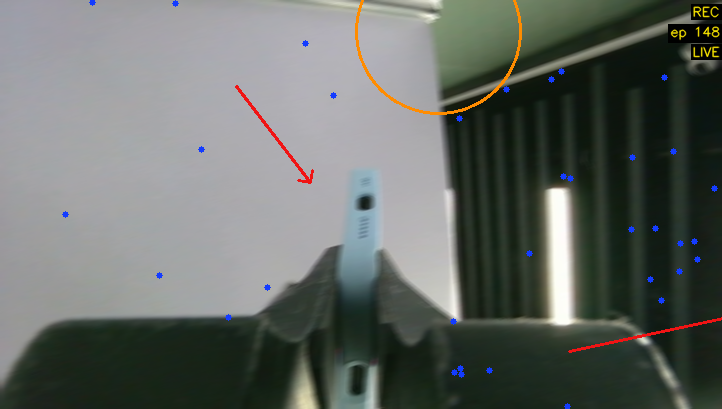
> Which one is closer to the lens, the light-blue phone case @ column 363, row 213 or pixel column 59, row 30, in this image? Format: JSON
{"result": "light-blue phone case @ column 363, row 213"}
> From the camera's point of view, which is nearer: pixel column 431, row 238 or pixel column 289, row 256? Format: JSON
{"result": "pixel column 289, row 256"}
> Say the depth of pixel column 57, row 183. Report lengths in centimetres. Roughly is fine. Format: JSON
{"result_cm": 61}
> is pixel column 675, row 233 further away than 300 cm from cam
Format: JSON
{"result": false}
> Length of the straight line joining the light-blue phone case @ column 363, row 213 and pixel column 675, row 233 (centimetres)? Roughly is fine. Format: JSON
{"result_cm": 182}
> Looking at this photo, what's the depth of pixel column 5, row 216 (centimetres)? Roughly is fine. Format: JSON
{"result_cm": 58}
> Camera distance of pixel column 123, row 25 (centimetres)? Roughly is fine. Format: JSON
{"result_cm": 64}
